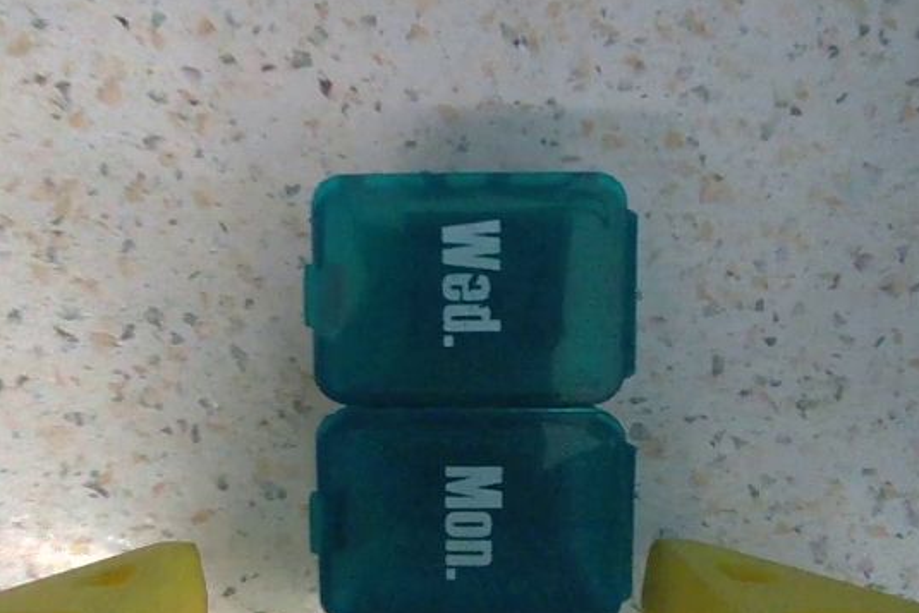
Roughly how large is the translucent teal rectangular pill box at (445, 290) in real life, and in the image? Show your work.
Actual size ≈ 4.1 cm
Opposite edges: (306, 290), (634, 290)
Size in the image = 634 - 306 = 328 px
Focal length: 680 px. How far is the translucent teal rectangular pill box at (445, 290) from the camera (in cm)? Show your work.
Depth = focal length · actual size / size in the image = 680 · 4.1 / 328 = 8.5 cm
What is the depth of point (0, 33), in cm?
10.5
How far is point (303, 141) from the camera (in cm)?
10.4
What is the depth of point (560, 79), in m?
0.102
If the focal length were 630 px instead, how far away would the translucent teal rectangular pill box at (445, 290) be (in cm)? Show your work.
Depth = focal length · actual size / size in the image = 630 · 4.1 / 328 = 7.9 cm
